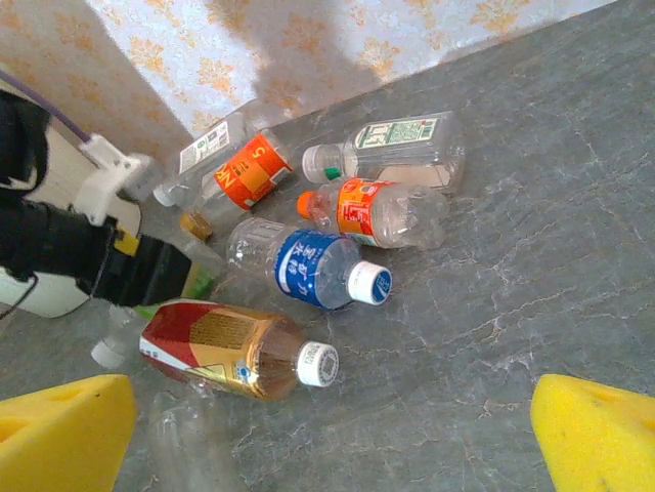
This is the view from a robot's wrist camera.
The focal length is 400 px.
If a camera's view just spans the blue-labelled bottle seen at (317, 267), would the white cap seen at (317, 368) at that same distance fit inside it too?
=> Yes.
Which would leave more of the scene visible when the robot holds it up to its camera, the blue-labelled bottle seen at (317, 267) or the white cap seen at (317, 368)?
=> The white cap.
